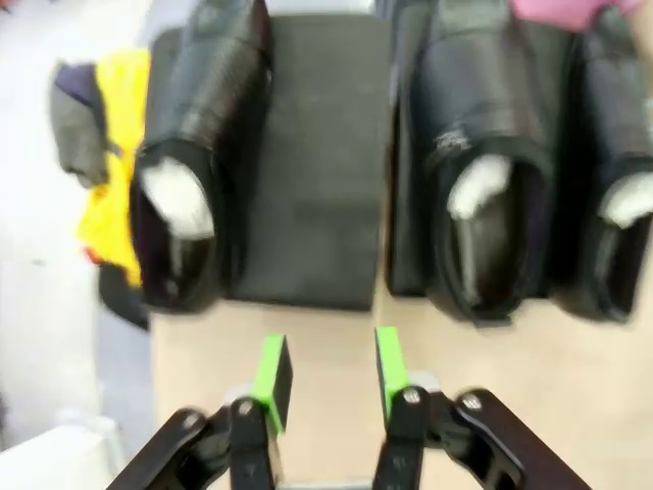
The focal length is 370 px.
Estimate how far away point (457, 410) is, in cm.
9.3
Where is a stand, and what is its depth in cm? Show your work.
Location: (317, 184)
Opposite edges: (260, 152), (382, 167)
Size in pixels = sqrt((382 - 260)^2 + (167 - 152)^2) = 123 px
Actual size: about 9.9 cm
Distance = focal length * actual size / size in pixels = 370 * 9.9 / 123 = 29.8 cm
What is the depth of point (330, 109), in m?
0.277
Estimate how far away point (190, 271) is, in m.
0.279
